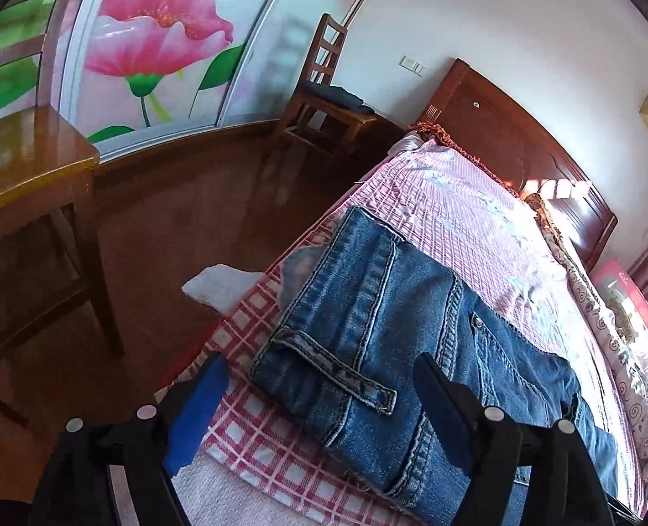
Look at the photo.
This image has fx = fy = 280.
Query: Which is nearer to us in this shot, the headboard or the surface at 140,92? It may not be in the frame, in which case answer can't see it.
Result: surface at 140,92
Query: Point to a wooden chair, then give the depth in mm. It may not be in the frame, in which case answer can't see it.
Result: 325,103, 1112 mm
